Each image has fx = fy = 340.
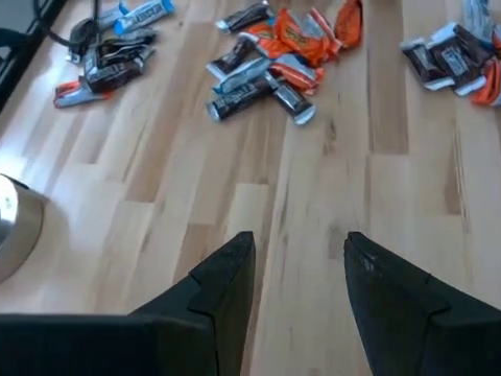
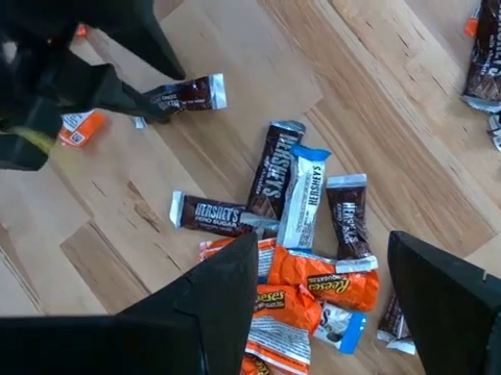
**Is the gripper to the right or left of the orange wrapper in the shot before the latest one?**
left

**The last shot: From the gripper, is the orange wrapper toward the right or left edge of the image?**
right

